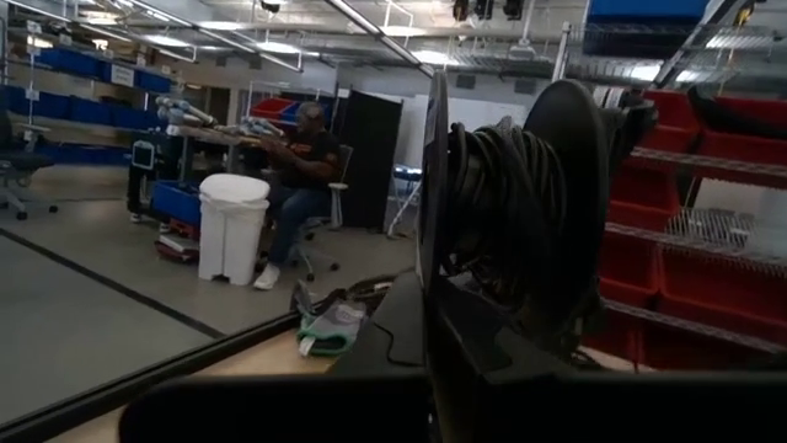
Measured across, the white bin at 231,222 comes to 0.40 metres.
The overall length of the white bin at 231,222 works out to 0.73 metres.
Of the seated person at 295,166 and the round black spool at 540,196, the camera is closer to the round black spool.
